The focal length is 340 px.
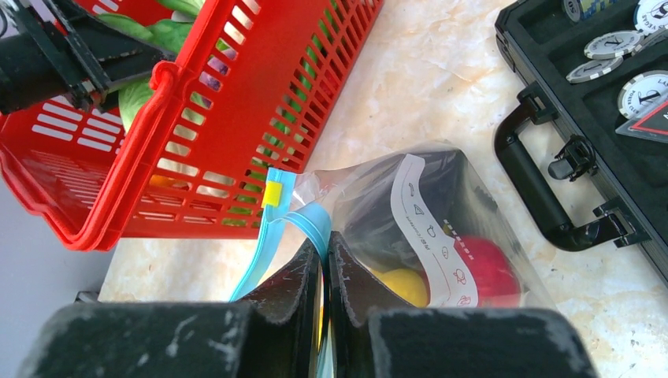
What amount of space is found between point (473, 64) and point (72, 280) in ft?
2.56

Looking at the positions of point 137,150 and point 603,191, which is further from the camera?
point 603,191

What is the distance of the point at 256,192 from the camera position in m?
0.40

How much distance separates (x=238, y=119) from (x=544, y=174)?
0.30 metres

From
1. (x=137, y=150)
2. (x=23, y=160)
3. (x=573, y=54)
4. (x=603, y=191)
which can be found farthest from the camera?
(x=23, y=160)

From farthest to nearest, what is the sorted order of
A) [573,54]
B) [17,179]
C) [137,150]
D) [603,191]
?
[17,179] > [573,54] > [603,191] > [137,150]

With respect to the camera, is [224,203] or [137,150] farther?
[224,203]

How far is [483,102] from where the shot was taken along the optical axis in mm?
376

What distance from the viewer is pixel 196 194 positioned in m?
0.33

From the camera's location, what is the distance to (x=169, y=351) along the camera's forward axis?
30mm

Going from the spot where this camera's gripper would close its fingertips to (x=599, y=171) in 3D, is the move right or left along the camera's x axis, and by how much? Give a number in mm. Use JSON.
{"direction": "right", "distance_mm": 216}

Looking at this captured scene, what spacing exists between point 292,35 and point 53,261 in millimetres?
611

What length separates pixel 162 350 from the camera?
3.1 centimetres

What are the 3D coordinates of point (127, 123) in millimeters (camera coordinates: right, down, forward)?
(-226, -74, 368)

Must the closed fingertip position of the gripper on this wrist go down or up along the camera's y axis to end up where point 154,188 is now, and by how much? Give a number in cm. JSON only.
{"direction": "up", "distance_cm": 2.3}

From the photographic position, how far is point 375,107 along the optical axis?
442 mm

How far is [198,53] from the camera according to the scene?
26.1 cm

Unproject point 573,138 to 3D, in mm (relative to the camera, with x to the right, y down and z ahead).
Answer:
(196, -44, 277)

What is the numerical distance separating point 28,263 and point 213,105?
0.55m

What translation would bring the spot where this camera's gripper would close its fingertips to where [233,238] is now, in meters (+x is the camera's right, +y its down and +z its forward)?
(-0.116, 0.035, 0.257)

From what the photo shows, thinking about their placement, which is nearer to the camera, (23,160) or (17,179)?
(17,179)

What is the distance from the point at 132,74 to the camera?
12.74 inches

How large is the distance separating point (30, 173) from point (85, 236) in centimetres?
16.8

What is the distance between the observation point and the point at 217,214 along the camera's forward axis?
14.27 inches

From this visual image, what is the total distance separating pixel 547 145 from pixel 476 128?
7.1 cm

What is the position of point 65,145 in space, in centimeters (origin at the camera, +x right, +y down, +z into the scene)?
(-36.6, -6.3, 45.9)

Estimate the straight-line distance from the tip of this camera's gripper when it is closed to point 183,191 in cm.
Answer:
21.4
